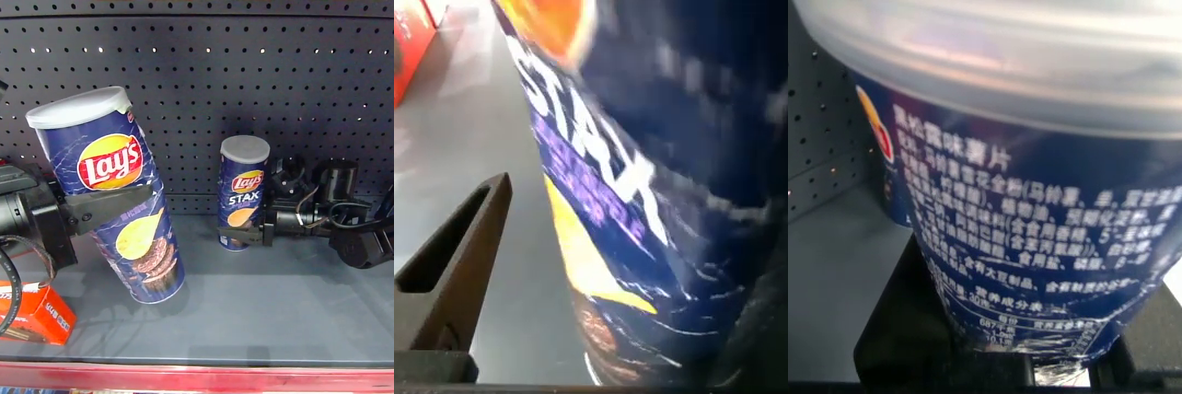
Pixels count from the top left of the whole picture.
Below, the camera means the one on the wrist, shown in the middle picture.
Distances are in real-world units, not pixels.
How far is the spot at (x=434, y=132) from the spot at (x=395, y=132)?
Around 0.032 metres, point to point.
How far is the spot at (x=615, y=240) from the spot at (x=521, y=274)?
Around 0.135 metres, point to point.
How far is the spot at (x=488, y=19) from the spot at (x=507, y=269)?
Around 0.357 metres, point to point.
